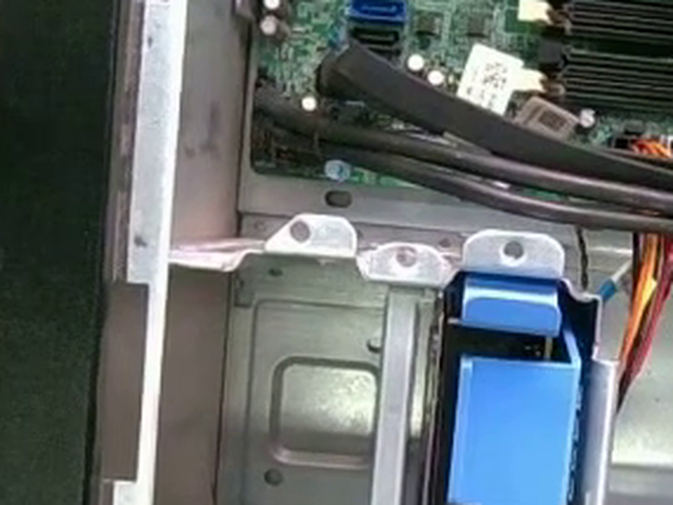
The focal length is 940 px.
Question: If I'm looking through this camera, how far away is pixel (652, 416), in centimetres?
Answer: 30.9

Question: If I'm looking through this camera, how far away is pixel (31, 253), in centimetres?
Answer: 15.0

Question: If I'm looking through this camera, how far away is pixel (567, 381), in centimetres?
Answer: 15.7

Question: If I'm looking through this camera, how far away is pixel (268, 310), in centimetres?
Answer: 32.1

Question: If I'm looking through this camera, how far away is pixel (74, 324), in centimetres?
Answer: 15.0

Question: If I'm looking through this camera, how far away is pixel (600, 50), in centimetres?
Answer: 28.5

